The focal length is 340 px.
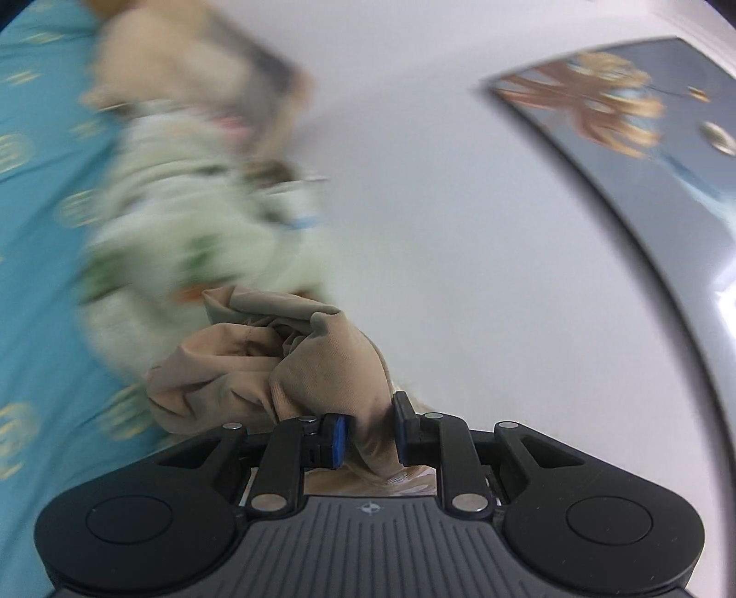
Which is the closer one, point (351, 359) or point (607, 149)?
point (351, 359)

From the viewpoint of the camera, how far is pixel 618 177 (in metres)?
0.534

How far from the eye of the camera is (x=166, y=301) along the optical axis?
1.197 ft

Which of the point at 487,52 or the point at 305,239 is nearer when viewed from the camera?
the point at 305,239

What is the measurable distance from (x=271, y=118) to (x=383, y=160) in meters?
0.341

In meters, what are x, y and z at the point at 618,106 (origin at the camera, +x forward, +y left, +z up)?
(0.570, -0.630, 0.548)

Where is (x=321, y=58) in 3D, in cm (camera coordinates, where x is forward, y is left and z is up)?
(84.6, 16.0, 83.8)

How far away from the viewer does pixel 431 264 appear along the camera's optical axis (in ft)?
2.250

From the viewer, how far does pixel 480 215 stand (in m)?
0.674

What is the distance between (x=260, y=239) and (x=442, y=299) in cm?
38.5

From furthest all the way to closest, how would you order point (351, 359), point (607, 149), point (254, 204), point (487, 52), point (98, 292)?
point (487, 52) > point (607, 149) > point (254, 204) > point (98, 292) > point (351, 359)

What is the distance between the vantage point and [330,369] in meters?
0.129

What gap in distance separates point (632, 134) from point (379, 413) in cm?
87.9

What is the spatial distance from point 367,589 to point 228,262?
37.5 cm

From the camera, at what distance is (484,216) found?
26.35 inches

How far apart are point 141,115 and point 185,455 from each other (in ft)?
2.266

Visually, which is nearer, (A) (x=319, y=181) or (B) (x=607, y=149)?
(B) (x=607, y=149)

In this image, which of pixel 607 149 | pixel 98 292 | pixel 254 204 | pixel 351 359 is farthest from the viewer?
pixel 607 149

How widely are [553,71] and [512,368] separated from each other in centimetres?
84.5

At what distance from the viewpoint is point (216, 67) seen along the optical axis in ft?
1.946

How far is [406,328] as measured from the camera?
0.665 m

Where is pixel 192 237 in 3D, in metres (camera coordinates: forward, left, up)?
(0.342, 0.203, 0.094)

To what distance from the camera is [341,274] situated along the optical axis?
0.771 metres
